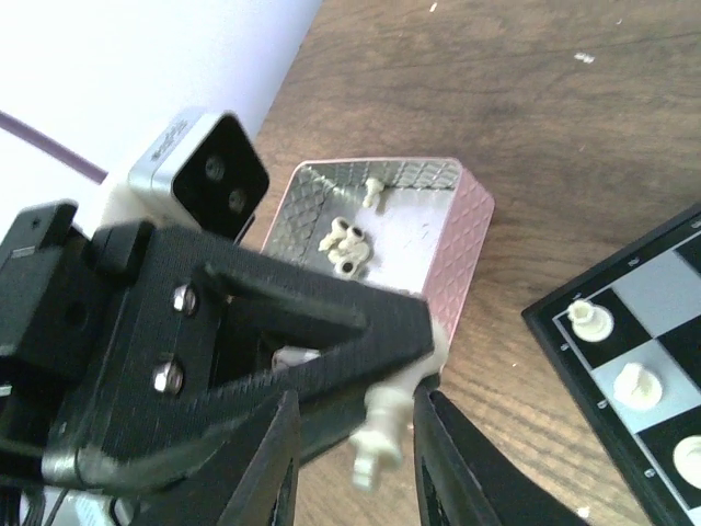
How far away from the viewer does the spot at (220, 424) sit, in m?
0.094 m
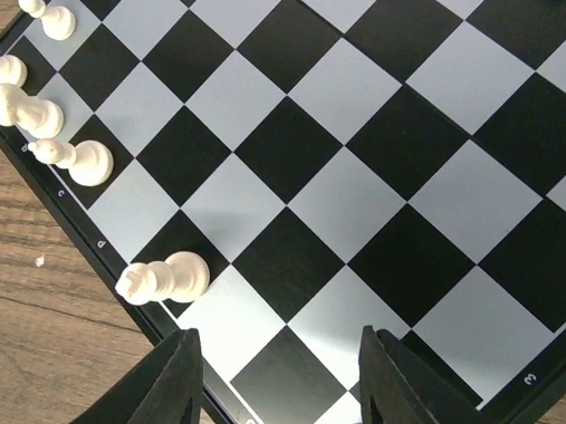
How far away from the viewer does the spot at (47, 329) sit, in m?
0.205 m
